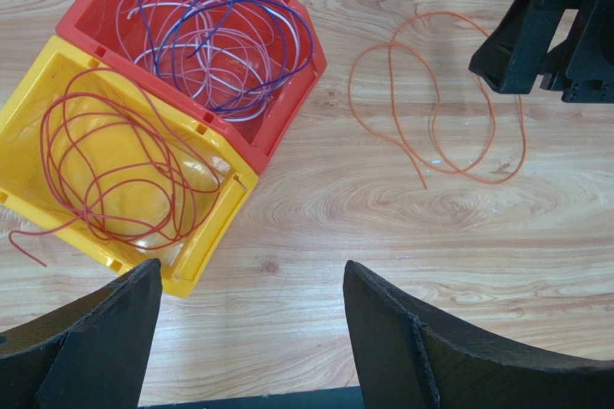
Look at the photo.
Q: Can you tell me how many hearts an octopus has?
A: Three hearts
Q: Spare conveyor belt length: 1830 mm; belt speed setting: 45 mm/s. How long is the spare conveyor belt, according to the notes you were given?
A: 1830 mm
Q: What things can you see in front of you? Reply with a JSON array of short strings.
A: ["yellow bin", "red bin", "red cable", "blue, white and pink cables", "orange cable", "wood-grain surface", "black gripper fingers", "black mechanical part"]
Q: To center the gripper on the red bin located at [293, 113], go left or right? Answer in a sentence.
A: It's right for the red bin located at [293, 113].
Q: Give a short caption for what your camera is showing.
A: Sorting coloured cables into bins
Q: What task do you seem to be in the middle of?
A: I seem to be sorting cables by colour into bins.
Q: Distance between end-effector fingertips and the adjoining yellow bin located at [211, 231]? Tell me briefly.
A: roughly 0.173 m
